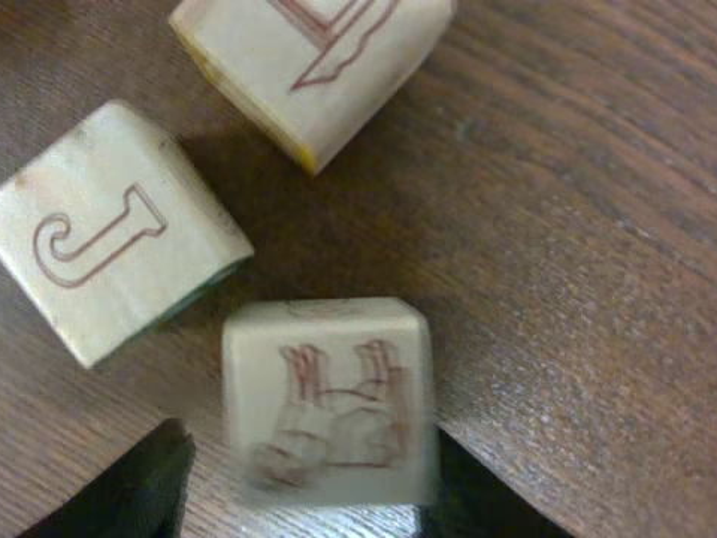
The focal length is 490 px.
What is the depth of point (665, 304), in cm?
10.3
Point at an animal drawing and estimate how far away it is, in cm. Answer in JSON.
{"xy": [332, 396], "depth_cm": 7.3}
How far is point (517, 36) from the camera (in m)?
0.100
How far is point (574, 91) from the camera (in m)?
0.100
